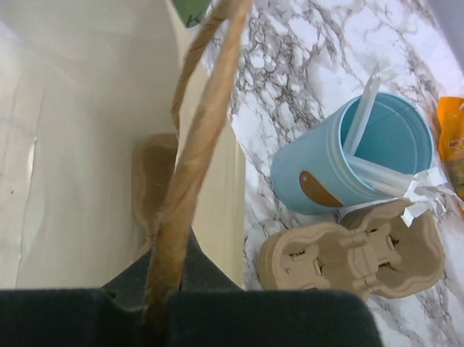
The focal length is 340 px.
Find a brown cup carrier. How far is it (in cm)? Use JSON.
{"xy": [370, 254], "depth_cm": 36.9}
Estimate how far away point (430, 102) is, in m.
0.533
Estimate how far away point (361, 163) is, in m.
0.329
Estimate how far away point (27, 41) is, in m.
0.198
